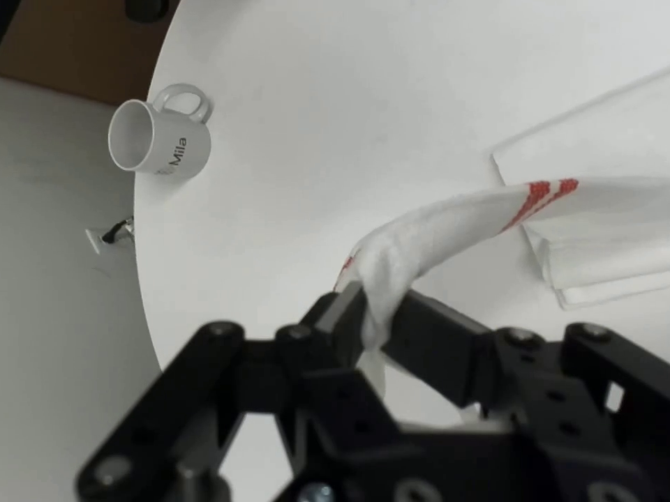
Question: For a 5 cm opening, is the white mug narrow enough? Return a boolean.
Answer: false

Question: The towel near (646, 131) or the white mug, which one's closer? Tell me briefly.
Answer: The towel, it seems.

